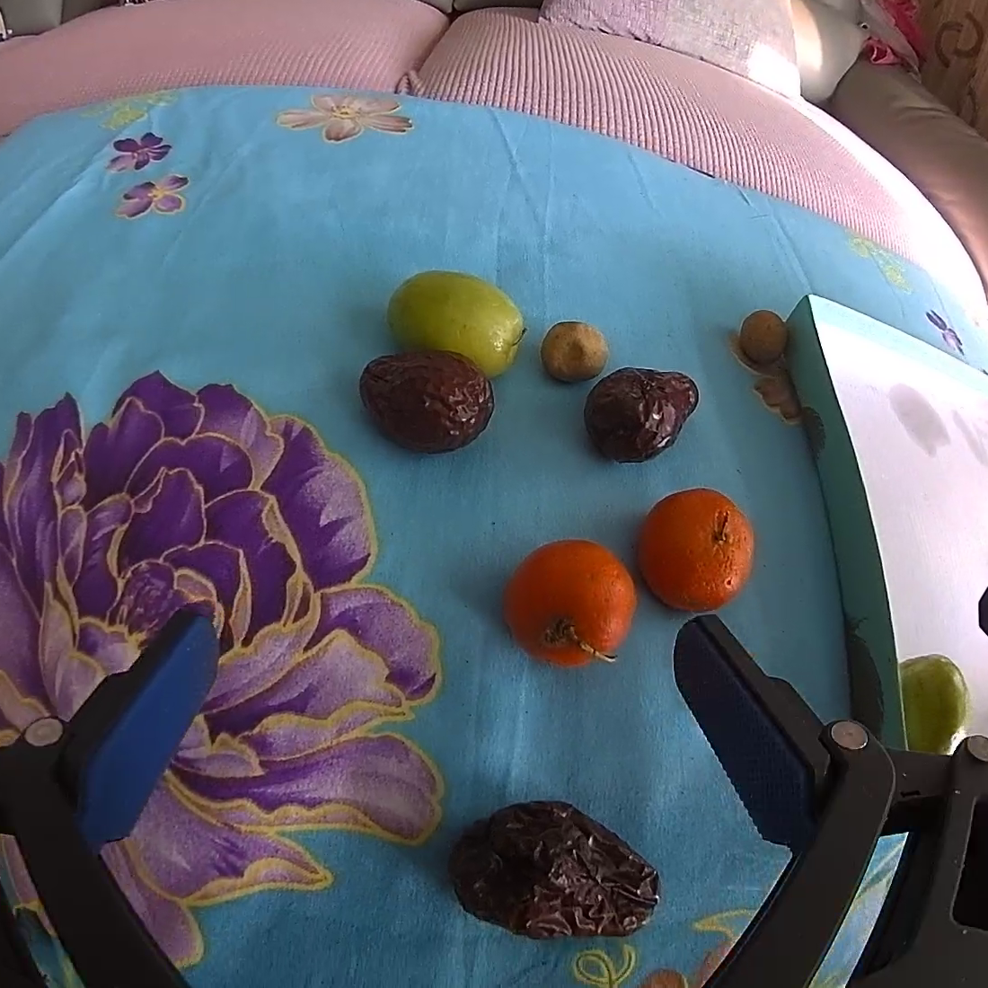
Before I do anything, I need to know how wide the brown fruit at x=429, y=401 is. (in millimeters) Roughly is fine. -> 41 mm or so.
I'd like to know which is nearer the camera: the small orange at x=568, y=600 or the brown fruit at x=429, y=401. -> I'd say the small orange.
